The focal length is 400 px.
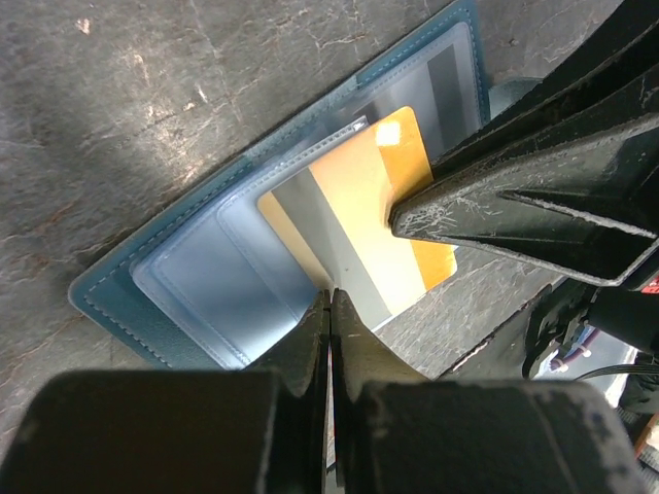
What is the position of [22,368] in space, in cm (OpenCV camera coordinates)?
(-8.0, 3.1, 10.2)

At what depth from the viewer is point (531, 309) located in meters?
0.313

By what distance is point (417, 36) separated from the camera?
13.7cm

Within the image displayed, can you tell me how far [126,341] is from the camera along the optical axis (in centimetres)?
11.5

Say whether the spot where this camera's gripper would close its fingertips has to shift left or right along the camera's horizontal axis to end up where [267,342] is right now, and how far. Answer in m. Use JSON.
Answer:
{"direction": "left", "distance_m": 0.022}

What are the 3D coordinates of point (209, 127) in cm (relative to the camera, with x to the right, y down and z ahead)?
(-3.3, -3.2, 10.6)

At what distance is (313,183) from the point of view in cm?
12.5

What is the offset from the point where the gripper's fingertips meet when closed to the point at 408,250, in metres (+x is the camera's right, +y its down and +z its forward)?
(0.030, -0.019, 0.009)

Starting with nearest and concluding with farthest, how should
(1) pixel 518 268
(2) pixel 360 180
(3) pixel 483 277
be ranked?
(2) pixel 360 180, (3) pixel 483 277, (1) pixel 518 268

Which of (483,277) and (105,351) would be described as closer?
(105,351)

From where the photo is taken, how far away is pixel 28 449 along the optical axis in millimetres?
31

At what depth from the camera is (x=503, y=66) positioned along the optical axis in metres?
0.173

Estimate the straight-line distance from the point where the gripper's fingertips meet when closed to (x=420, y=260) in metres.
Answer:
0.042

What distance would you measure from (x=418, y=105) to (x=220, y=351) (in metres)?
0.111

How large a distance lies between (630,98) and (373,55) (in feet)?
0.241

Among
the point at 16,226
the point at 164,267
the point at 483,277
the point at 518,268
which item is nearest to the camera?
the point at 16,226

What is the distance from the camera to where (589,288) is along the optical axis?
347 mm

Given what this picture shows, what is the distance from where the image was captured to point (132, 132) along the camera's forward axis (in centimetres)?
9.6

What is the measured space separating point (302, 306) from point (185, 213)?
0.182 feet

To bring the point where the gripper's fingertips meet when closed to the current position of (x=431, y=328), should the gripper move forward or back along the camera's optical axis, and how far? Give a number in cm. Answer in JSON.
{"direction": "forward", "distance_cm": 7.8}

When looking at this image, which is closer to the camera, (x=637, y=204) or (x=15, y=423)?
(x=15, y=423)

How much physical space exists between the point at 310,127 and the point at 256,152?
19 mm

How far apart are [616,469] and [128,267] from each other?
0.352ft

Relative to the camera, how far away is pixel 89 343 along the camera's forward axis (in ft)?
0.359

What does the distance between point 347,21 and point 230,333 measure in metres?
0.104

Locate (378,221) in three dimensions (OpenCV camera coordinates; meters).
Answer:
(0.015, -0.009, 0.144)
